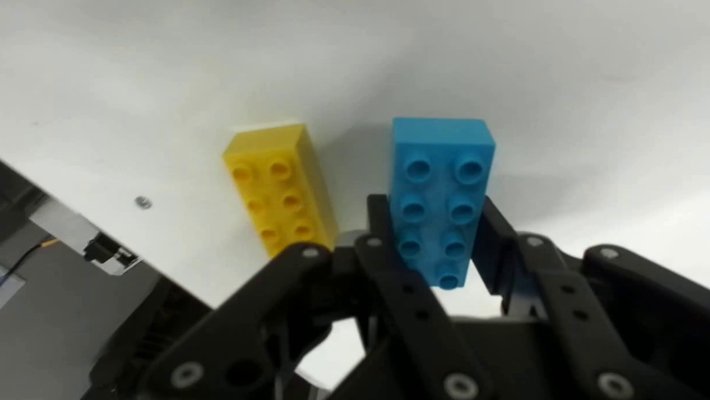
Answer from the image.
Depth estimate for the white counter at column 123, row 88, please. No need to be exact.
Approximately 18 cm.
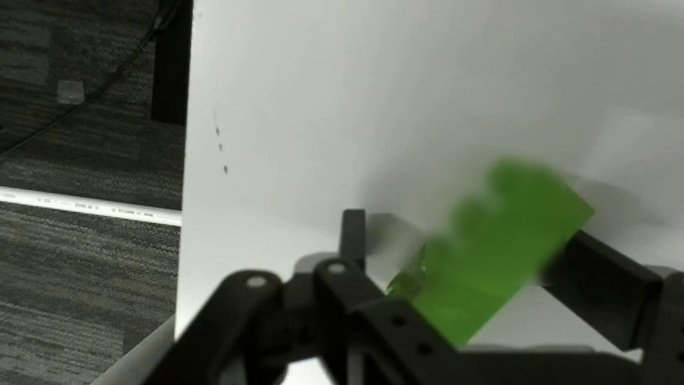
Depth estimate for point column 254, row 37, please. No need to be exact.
Approximately 17 cm.
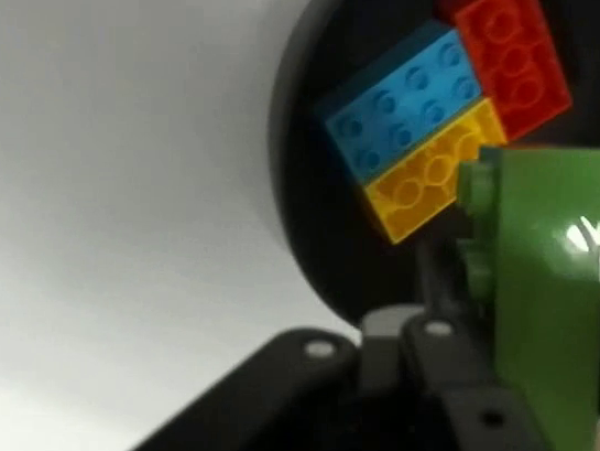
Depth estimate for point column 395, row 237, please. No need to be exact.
Approximately 34 cm.
